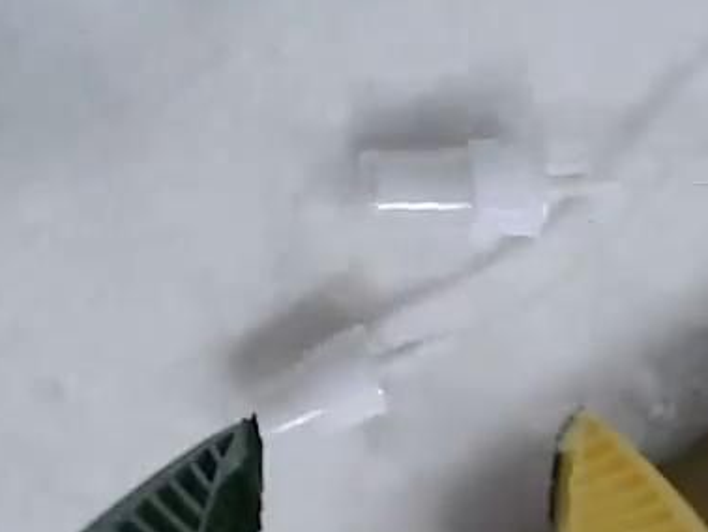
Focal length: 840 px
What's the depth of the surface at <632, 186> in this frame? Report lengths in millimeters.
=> approximately 212 mm
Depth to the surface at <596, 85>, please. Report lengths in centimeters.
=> approximately 20.3 cm
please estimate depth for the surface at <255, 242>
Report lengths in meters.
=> approximately 0.208 m
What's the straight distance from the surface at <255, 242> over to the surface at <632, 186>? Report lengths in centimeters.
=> approximately 9.4 cm
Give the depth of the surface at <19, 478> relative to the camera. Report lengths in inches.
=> approximately 8.9 in
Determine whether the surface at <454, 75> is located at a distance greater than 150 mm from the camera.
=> yep
